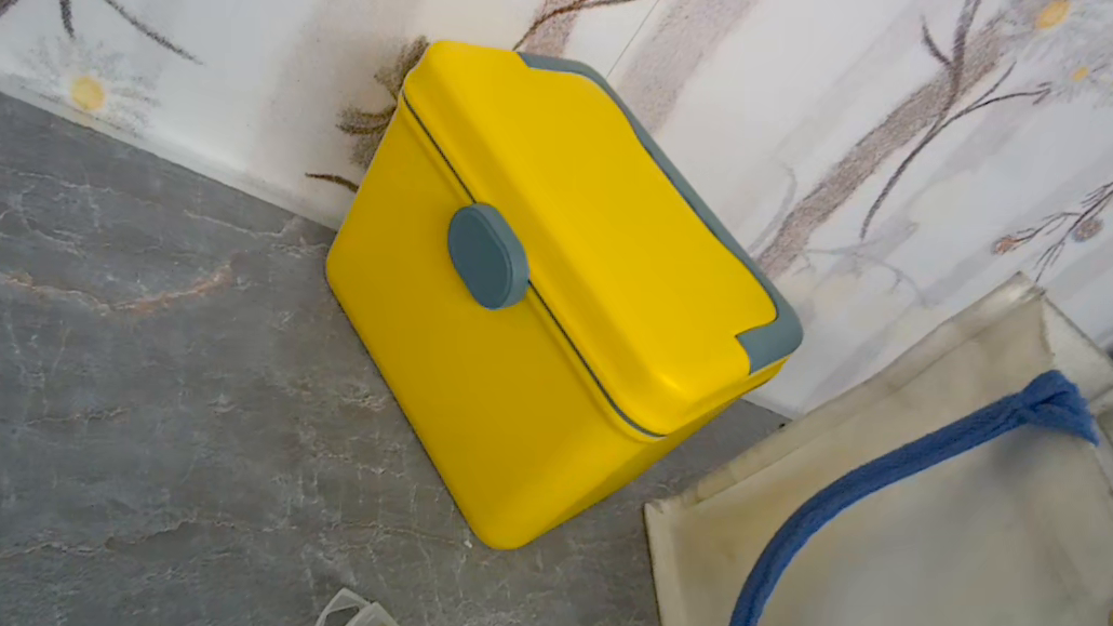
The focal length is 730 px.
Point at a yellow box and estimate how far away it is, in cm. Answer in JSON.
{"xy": [566, 315], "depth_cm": 30.9}
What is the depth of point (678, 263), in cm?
34.3
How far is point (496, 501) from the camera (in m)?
0.366
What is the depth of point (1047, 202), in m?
0.555
